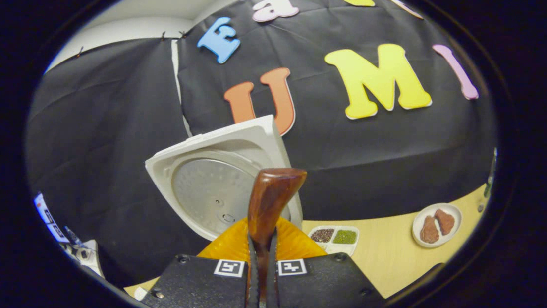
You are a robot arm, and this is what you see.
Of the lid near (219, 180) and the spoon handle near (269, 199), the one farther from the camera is the lid.
